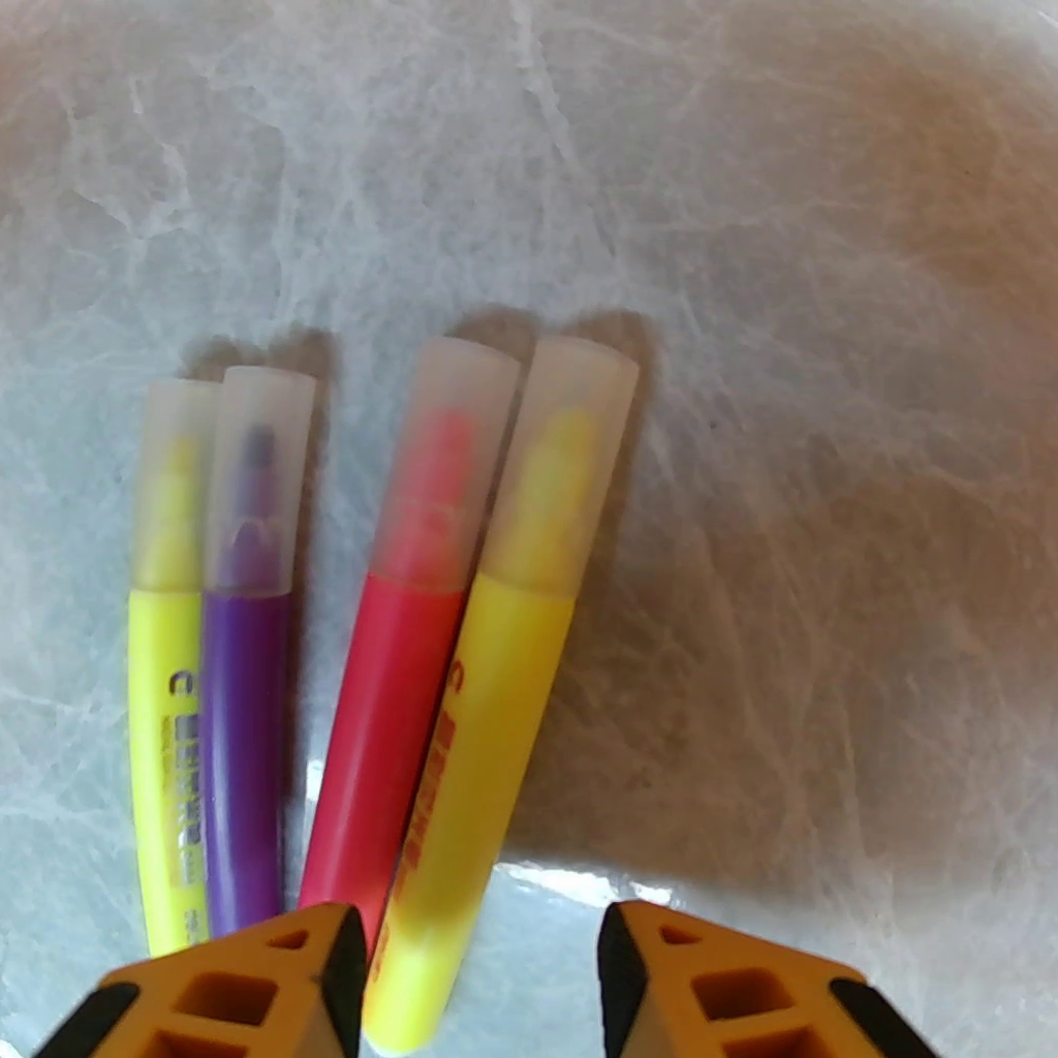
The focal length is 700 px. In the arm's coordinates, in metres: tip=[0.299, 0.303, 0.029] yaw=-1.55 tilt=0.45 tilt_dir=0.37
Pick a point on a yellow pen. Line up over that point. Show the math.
Yellow pen: at (579, 383)
Spot straight below the gripper: (491, 874)
Offset right in the picture ≈ 0.014 m
Offset up in the picture ≈ 0.076 m
Picture right, in the arm's axes = (cos(yaw), sin(yaw)) = (cos(-1.55), sin(-1.55)) = (0.021, -1.000)
Picture up, in the arm's axes = (-sin(yaw), cos(yaw)) = (1.000, 0.021)
Move = offset right × picture right + offset up × picture up = 0.014 × (0.021, -1.000) + 0.076 × (1.000, 0.021) = (0.076, -0.012) m
New position = tip + move = (0.299, 0.303) + (0.076, -0.012) = (0.375, 0.291) m
Length of the move = √(0.076² + (-0.012)²) = 0.077 m
Lined up already (within 0.02 m)? 0.077 ≥ 0.02, so no
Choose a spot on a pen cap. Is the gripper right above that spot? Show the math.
Pen cap: at (437, 501)
Spot straight below the gripper: (491, 874)
Offset right in the picture ≈ -0.008 m
Offset up in the picture ≈ 0.058 m
Picture right, in the arm's axes = (cos(yaw), sin(yaw)) = (cos(-1.55), sin(-1.55)) = (0.021, -1.000)
Picture up, in the arm's axes = (-sin(yaw), cos(yaw)) = (1.000, 0.021)
Move = offset right × picture right + offset up × picture up = -0.008 × (0.021, -1.000) + 0.058 × (1.000, 0.021) = (0.058, 0.009) m
New position = tip + move = (0.299, 0.303) + (0.058, 0.009) = (0.357, 0.312) m
Length of the move = √(0.058² + 0.009²) = 0.059 m
Lined up (within 0.02 m)? 0.059 ≥ 0.02, so no
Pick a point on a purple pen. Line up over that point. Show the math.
Purple pen: at (262, 431)
Spot straight below the gripper: (491, 874)
Offset right in the picture ≈ -0.035 m
Offset up in the picture ≈ 0.071 m
Picture right, in the arm's axes = (cos(yaw), sin(yaw)) = (cos(-1.55), sin(-1.55)) = (0.021, -1.000)
Picture up, in the arm's axes = (-sin(yaw), cos(yaw)) = (1.000, 0.021)
Move = offset right × picture right + offset up × picture up = -0.035 × (0.021, -1.000) + 0.071 × (1.000, 0.021) = (0.070, 0.036) m
New position = tip + move = (0.299, 0.303) + (0.070, 0.036) = (0.369, 0.339) m
Length of the move = √(0.070² + 0.036²) = 0.079 m
Lined up already (within 0.02 m)? 0.079 ≥ 0.02, so no
